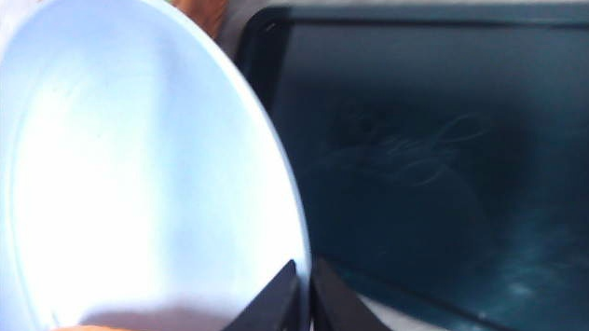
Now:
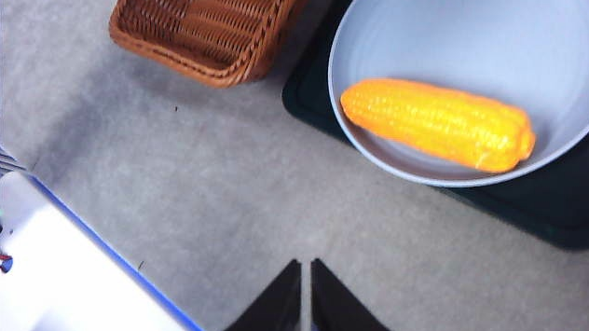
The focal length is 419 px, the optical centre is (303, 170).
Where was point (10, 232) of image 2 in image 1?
out of view
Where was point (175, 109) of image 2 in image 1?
hidden
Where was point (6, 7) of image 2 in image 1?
out of view
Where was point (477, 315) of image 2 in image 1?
out of view
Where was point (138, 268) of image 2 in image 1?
out of view
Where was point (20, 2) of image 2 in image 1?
out of view
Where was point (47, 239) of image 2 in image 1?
out of view
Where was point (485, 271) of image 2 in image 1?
out of view
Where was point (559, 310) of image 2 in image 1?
out of view
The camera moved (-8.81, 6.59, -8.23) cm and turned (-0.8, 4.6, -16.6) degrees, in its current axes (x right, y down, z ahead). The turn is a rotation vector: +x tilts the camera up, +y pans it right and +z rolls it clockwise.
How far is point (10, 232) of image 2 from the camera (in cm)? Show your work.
Match in image 1: out of view, so can't triangulate
Estimated depth ≈ 48.6 cm
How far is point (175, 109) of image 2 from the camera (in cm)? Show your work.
Match in image 1: hidden, so can't triangulate
Estimated depth ≈ 44.0 cm
